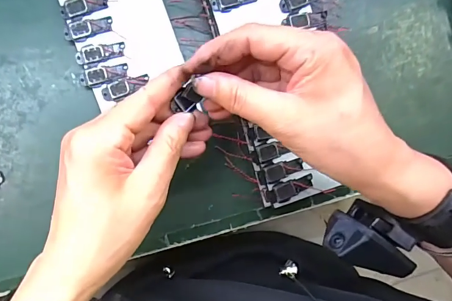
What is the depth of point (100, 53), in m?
0.301
